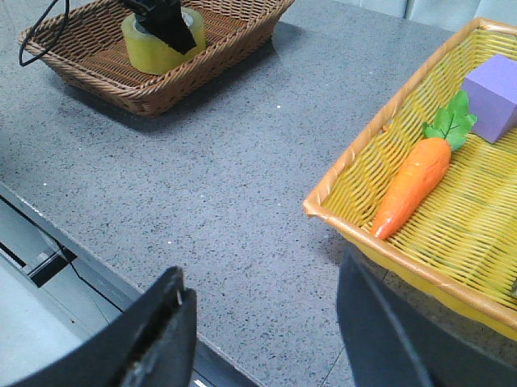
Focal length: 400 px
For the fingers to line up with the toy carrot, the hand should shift 156 millimeters right.
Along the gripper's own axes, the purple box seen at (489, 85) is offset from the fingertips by 235 millimeters right, 22 millimeters up and 327 millimeters forward.
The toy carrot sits 378 millimeters from the camera.
